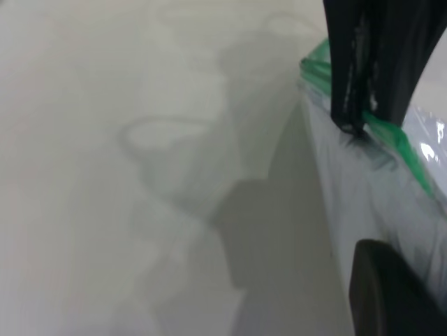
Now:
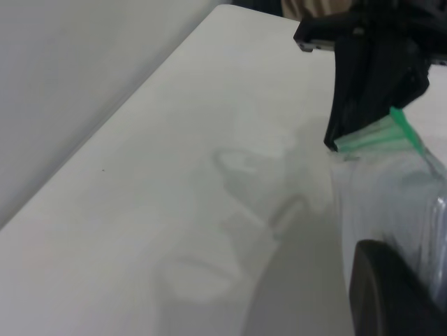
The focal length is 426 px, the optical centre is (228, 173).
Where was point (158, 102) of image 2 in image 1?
[19, 21]
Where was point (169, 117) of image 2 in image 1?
[35, 41]
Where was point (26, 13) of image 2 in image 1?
out of view
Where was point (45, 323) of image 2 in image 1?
out of view
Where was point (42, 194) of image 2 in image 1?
out of view
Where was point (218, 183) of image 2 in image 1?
[109, 127]
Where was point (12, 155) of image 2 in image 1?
out of view
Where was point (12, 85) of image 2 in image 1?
out of view
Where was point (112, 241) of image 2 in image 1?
out of view
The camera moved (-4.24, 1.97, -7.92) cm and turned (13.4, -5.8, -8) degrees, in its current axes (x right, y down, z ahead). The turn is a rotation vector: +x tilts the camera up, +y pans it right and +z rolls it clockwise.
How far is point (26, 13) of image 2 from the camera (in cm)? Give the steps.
Same point in image 1: out of view, so can't triangulate
Estimated depth: about 35.4 cm
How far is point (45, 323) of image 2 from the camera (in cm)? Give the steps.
Same point in image 1: out of view, so can't triangulate
Estimated depth: about 30.2 cm
